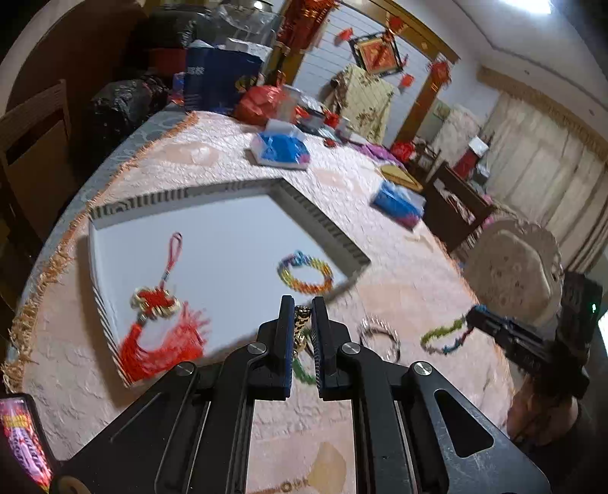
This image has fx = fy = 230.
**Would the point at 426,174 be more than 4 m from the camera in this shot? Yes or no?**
No

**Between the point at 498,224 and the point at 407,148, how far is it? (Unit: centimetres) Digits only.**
290.4

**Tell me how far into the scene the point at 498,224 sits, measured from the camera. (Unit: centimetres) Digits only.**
70.3

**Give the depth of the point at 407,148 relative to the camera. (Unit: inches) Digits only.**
121.6

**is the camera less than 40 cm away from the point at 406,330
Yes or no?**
Yes

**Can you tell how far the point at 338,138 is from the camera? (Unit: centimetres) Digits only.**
94.4

